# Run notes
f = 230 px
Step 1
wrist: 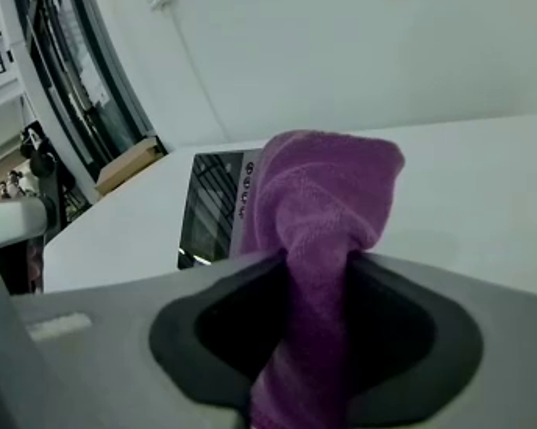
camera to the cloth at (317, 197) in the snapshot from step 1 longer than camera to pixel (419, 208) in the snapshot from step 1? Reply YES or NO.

NO

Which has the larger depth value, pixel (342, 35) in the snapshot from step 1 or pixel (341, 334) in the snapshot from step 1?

pixel (342, 35) in the snapshot from step 1

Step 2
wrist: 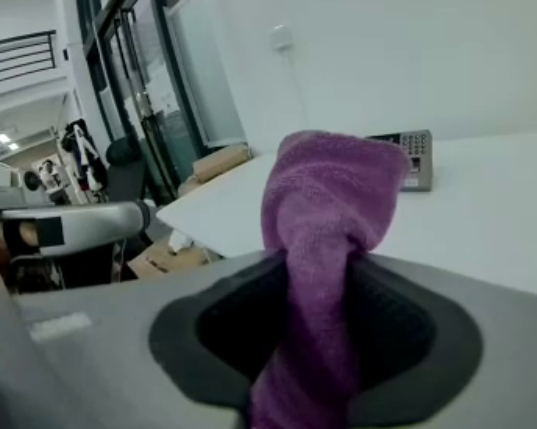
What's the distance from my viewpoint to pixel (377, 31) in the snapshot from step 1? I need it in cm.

30.7 centimetres

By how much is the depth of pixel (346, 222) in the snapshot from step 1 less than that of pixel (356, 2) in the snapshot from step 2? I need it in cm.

42.8 centimetres

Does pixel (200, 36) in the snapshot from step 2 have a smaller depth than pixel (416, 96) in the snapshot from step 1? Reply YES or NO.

NO

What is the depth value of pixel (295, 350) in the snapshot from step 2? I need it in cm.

11.3 centimetres

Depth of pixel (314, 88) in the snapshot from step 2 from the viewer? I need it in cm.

81.1 centimetres

